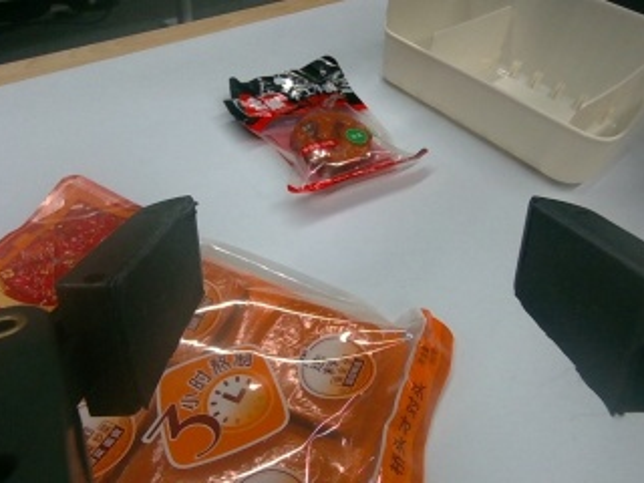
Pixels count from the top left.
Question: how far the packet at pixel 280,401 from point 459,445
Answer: 8.9 centimeters

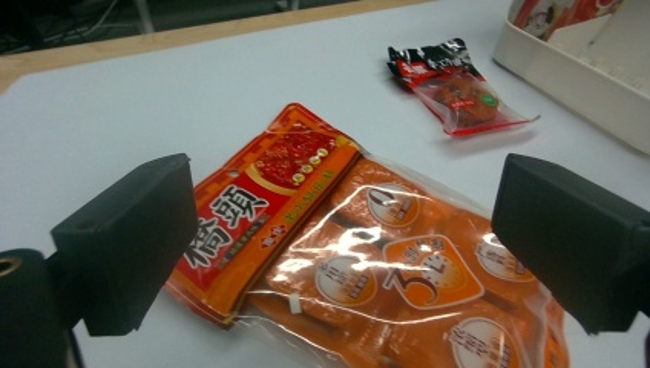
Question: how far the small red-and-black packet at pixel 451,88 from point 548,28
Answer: 16.0 centimeters

